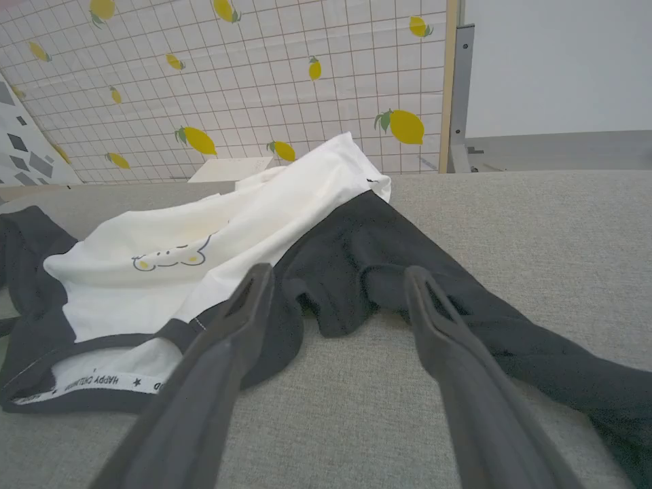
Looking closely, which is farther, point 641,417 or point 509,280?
point 509,280

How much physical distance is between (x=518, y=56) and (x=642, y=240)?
756mm

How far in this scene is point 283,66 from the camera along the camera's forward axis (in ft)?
2.568

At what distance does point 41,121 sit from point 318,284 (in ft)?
4.301

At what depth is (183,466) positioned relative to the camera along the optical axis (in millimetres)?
54

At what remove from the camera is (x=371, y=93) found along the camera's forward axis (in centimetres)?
77.8

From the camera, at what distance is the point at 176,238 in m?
0.295

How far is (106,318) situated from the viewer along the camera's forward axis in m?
0.271

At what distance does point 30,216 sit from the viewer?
0.349 metres

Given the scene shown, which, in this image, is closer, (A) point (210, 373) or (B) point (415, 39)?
(A) point (210, 373)

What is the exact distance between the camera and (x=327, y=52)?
2.428 ft

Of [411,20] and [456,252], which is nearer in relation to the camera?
[456,252]

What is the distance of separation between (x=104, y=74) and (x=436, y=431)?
44.57 inches

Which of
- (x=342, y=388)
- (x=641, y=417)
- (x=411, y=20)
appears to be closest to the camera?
(x=641, y=417)

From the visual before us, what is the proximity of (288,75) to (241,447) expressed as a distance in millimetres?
799

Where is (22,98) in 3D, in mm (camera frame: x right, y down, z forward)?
(-956, -461, 1017)

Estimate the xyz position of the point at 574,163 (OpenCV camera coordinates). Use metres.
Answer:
(0.715, -0.234, 0.949)

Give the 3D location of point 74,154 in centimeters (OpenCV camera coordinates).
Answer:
(-86.7, -31.1, 113.8)

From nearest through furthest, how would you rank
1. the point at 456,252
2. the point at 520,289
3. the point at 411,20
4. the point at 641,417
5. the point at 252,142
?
the point at 641,417 → the point at 520,289 → the point at 456,252 → the point at 411,20 → the point at 252,142

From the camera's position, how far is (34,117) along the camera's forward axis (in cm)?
106.2

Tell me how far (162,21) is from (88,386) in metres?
0.861

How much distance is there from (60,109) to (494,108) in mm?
1283

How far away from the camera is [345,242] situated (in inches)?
10.36
